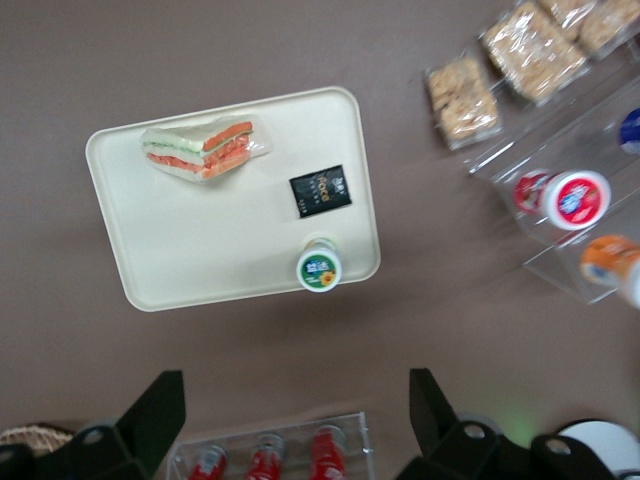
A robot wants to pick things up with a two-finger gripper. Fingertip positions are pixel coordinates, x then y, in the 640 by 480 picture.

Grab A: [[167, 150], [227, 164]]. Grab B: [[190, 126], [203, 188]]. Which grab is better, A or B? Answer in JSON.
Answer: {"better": "B", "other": "slips"}

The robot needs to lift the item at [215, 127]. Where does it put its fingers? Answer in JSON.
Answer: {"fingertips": [[188, 123], [205, 190]]}

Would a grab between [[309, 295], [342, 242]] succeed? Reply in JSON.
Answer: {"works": true}

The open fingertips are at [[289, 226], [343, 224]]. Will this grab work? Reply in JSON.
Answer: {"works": false, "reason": "misses"}

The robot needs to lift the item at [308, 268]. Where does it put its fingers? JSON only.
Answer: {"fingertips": [[291, 260], [348, 270]]}

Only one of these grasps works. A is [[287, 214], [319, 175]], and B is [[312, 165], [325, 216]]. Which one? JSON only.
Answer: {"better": "B", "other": "finger_hits_object"}

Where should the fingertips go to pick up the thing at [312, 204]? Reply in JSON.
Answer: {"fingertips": [[316, 164], [329, 215]]}

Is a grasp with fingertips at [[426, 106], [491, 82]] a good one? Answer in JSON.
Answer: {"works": true}

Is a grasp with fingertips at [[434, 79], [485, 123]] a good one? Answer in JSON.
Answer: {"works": false, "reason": "finger_hits_object"}

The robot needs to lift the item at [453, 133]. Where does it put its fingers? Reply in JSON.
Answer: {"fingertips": [[427, 111], [493, 91]]}

